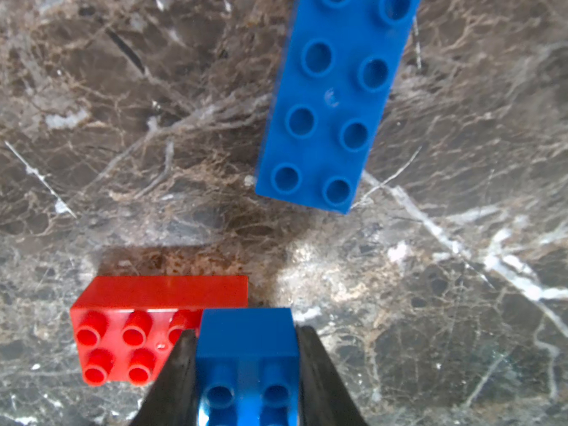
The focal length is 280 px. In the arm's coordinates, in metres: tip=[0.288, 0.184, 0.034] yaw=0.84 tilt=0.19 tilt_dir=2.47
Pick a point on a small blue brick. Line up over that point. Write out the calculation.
Small blue brick: at (246, 338)
Going straight down, the gripper lands at: (249, 344)
Error right in the picture ≈ -0.001 m
Error up in the picture ≈ 0.009 m
Picture right, in the arm's axes = (cos(yaw), sin(yaw)) = (cos(0.84), sin(0.84)) = (0.667, 0.745)
Picture up, in the arm's axes = (-sin(yaw), cos(yaw)) = (-0.745, 0.667)
Move = error right · picture right + error up · picture up = -0.001 · (0.667, 0.745) + 0.009 · (-0.745, 0.667) = (-0.007, 0.005) m
New position = tip + move = (0.288, 0.184) + (-0.007, 0.005) = (0.281, 0.189) m
Distance to move = √((-0.007)² + 0.005²) = 0.009 m
Already lined up (within 0.02 m)? 0.009 < 0.02, so yes
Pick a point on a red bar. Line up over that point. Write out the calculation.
Red bar: at (126, 325)
Going straight down, the gripper lands at: (249, 344)
Error right in the picture ≈ -0.044 m
Error up in the picture ≈ 0.002 m
Picture right, in the arm's axes = (cos(yaw), sin(yaw)) = (cos(0.84), sin(0.84)) = (0.667, 0.745)
Picture up, in the arm's axes = (-sin(yaw), cos(yaw)) = (-0.745, 0.667)
Move = error right · picture right + error up · picture up = -0.044 · (0.667, 0.745) + 0.002 · (-0.745, 0.667) = (-0.031, -0.031) m
New position = tip + move = (0.288, 0.184) + (-0.031, -0.031) = (0.257, 0.153) m
Distance to move = √((-0.031)² + (-0.031)²) = 0.044 m
Already lined up (within 0.02 m)? 0.044 ≥ 0.02, so no
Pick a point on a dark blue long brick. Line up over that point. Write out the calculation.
Dark blue long brick: at (338, 79)
Going straight down, the gripper lands at: (249, 344)
Error right in the picture ≈ 0.025 m
Error up in the picture ≈ 0.079 m
Picture right, in the arm's axes = (cos(yaw), sin(yaw)) = (cos(0.84), sin(0.84)) = (0.667, 0.745)
Picture up, in the arm's axes = (-sin(yaw), cos(yaw)) = (-0.745, 0.667)
Move = error right · picture right + error up · picture up = 0.025 · (0.667, 0.745) + 0.079 · (-0.745, 0.667) = (-0.042, 0.071) m
New position = tip + move = (0.288, 0.184) + (-0.042, 0.071) = (0.246, 0.255) m
Distance to move = √((-0.042)² + 0.071²) = 0.082 m
Already lined up (within 0.02 m)? 0.082 ≥ 0.02, so no
